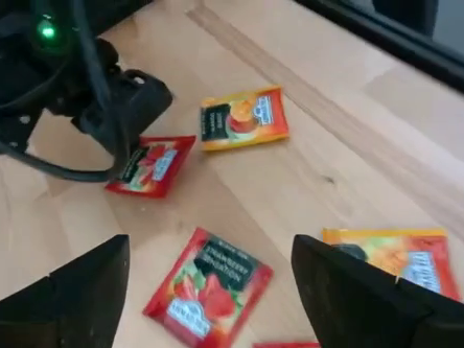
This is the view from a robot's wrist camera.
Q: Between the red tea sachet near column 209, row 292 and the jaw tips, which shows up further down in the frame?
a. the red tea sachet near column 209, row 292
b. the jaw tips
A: a. the red tea sachet near column 209, row 292
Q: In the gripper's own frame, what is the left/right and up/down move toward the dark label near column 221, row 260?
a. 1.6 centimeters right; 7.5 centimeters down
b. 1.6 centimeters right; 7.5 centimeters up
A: a. 1.6 centimeters right; 7.5 centimeters down
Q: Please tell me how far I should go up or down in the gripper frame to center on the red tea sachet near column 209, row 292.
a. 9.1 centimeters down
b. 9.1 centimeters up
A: a. 9.1 centimeters down
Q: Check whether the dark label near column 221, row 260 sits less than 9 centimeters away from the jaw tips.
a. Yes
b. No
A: b. No
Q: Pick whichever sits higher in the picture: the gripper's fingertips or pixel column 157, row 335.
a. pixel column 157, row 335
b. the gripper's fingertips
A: b. the gripper's fingertips
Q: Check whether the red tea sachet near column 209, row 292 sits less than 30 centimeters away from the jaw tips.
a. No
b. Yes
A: b. Yes
